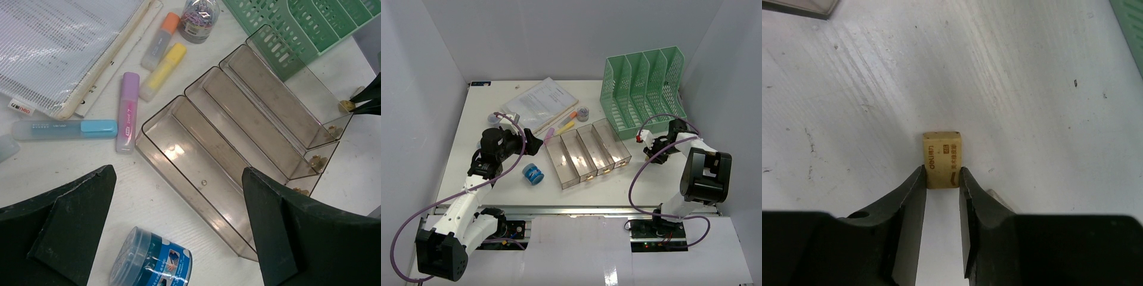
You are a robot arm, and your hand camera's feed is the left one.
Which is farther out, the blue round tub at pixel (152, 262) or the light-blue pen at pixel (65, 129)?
The light-blue pen
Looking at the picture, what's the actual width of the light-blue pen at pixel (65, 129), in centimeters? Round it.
2 centimeters
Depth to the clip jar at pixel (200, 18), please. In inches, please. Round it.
15 inches
